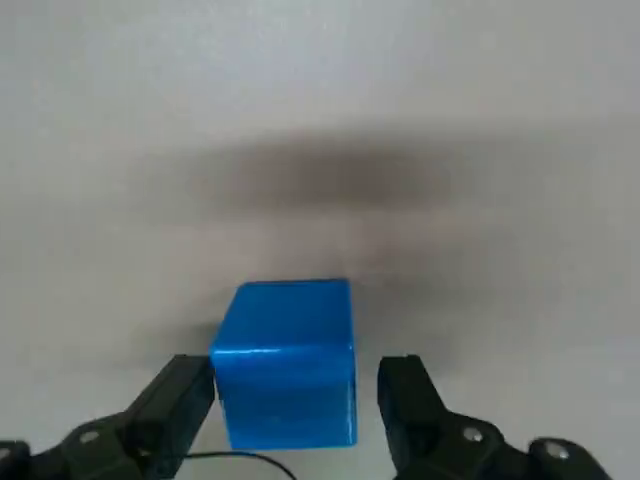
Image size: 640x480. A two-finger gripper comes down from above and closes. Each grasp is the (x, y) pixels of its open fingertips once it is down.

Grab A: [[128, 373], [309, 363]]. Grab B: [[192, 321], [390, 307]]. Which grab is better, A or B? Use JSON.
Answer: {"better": "B", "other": "finger_hits_object"}

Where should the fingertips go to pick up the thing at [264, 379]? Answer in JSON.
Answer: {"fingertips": [[239, 269], [378, 396]]}

